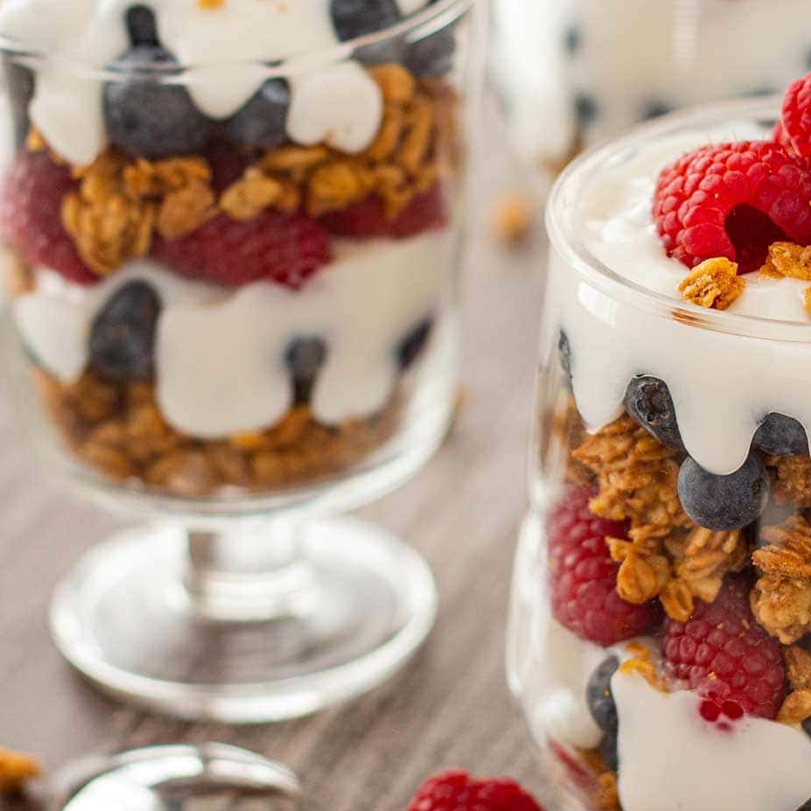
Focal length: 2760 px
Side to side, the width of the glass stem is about 2.0 cm.
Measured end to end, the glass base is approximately 5.9 cm.
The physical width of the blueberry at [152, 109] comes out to 1.5 cm.
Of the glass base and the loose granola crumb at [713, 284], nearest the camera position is the loose granola crumb.
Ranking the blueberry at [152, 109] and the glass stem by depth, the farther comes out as the glass stem.
